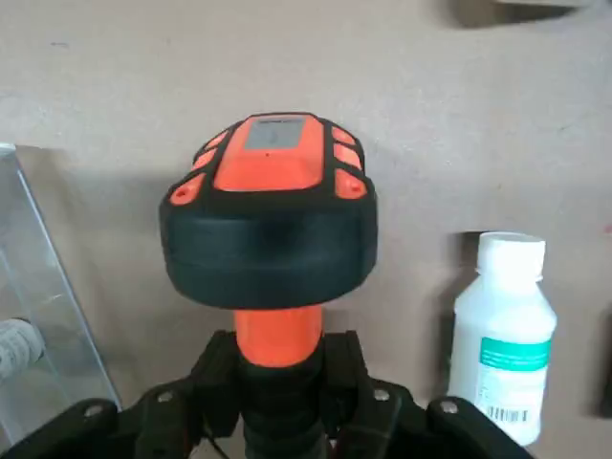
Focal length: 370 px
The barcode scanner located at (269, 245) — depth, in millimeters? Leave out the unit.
81

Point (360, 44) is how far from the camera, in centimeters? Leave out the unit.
18.5

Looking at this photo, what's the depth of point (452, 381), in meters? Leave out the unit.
0.193

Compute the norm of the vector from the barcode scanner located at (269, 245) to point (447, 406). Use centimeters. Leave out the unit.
6.3

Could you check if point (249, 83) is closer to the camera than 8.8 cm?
Nope.

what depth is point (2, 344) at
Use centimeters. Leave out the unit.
19.4

